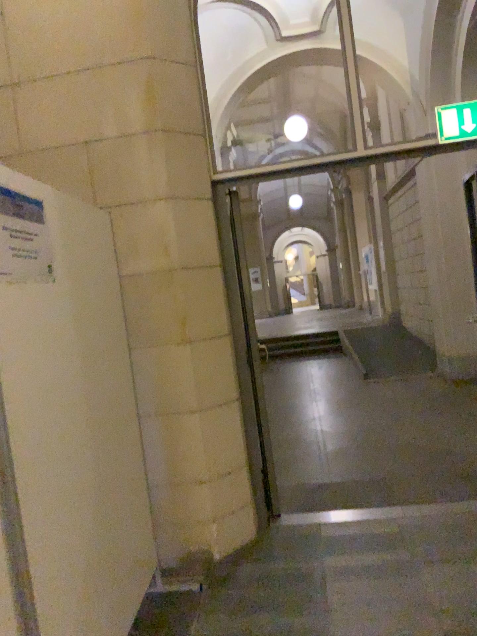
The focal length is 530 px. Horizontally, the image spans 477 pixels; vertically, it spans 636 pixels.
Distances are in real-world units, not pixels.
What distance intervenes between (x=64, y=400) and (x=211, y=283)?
1429 mm

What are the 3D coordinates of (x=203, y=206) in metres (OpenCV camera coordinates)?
(-0.20, -0.61, 3.10)

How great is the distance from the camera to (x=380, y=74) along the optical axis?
3.13m

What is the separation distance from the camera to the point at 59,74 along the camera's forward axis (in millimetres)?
2982

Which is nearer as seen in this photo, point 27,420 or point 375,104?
point 27,420

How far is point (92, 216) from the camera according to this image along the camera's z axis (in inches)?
95.5

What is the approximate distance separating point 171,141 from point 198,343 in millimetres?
1141

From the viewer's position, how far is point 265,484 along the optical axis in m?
3.51

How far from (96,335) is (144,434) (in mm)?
885

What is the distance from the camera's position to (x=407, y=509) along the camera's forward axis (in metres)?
3.28

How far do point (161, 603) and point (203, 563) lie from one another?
1.21 feet

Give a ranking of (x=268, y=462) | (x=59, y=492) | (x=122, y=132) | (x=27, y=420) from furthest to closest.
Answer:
1. (x=268, y=462)
2. (x=122, y=132)
3. (x=59, y=492)
4. (x=27, y=420)

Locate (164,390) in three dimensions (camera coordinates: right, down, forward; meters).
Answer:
(-0.41, 0.44, 2.96)

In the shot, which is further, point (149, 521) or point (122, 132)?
point (122, 132)

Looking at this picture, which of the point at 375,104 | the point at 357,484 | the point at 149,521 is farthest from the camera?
the point at 357,484

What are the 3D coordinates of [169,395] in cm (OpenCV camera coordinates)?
(-38, 47, 296)

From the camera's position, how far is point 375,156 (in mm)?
3111

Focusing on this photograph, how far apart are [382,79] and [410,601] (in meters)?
2.77

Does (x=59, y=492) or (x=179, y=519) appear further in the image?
(x=179, y=519)

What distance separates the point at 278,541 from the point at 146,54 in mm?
2857

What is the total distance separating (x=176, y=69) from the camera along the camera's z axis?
118 inches

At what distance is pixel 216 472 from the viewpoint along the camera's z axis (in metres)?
3.03

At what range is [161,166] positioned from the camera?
2.94m
